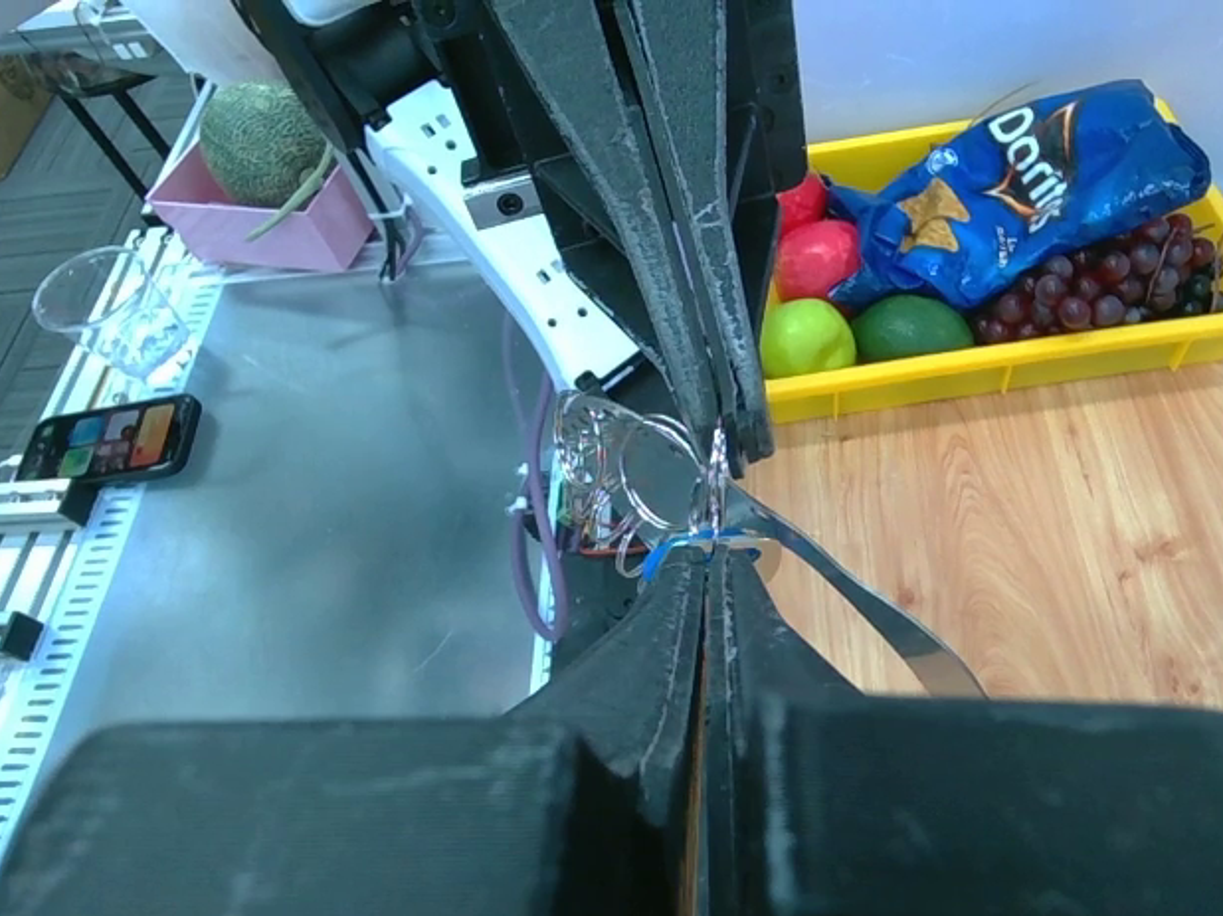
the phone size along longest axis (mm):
149
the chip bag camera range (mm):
603
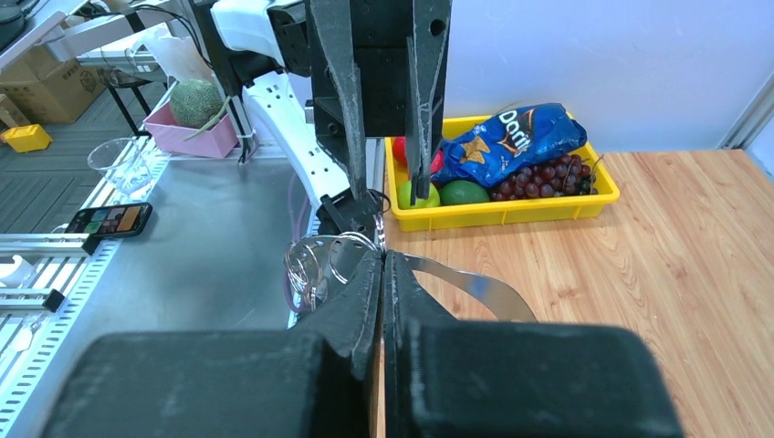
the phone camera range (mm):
712
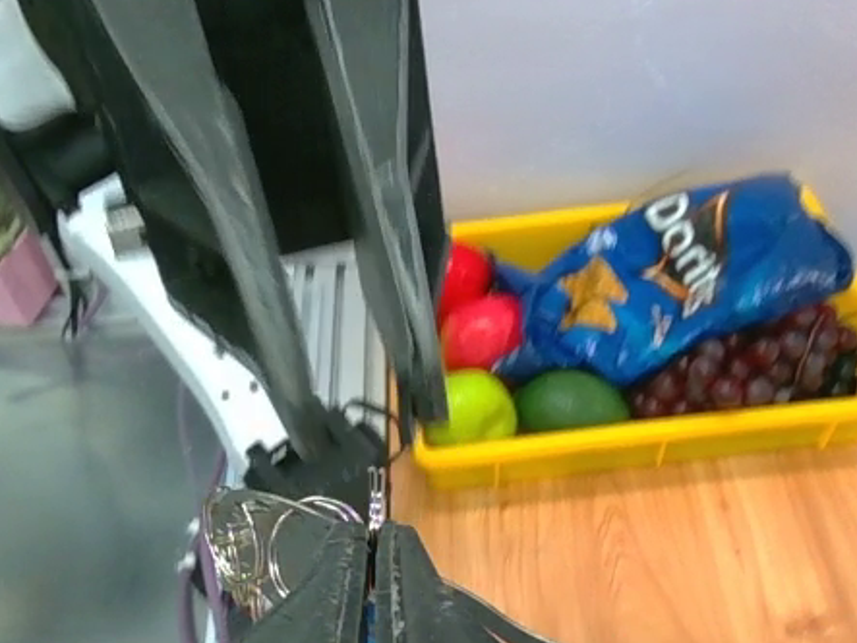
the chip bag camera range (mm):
624
